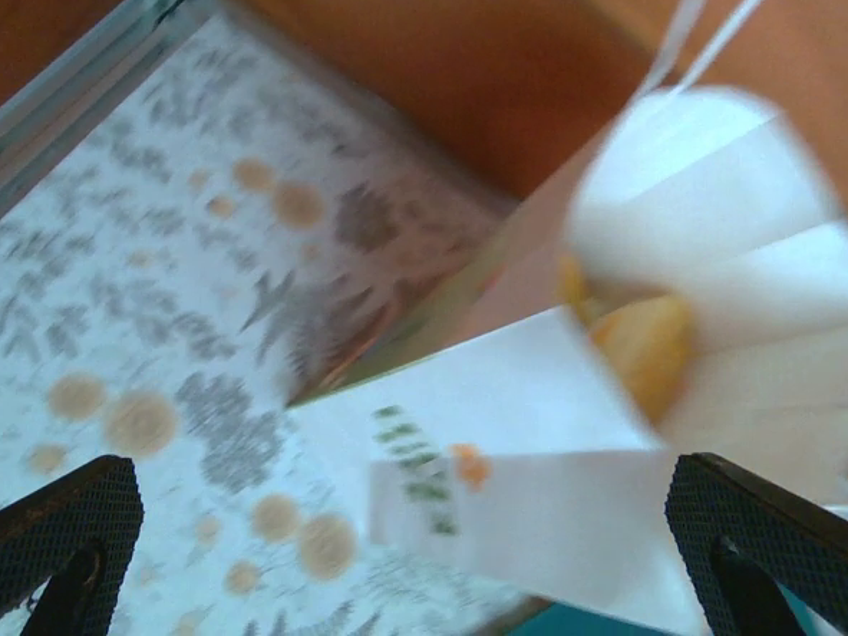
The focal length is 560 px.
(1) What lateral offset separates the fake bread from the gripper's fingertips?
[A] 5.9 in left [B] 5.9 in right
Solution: B
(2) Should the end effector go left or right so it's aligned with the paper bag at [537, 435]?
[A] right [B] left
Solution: A
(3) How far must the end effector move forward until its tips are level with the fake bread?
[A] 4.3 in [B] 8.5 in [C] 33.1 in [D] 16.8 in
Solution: B
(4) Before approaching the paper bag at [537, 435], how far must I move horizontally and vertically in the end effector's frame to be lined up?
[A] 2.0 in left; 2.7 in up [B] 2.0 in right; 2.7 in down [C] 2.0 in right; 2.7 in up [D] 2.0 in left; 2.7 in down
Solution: B
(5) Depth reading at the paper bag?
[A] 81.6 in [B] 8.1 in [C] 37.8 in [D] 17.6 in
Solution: B
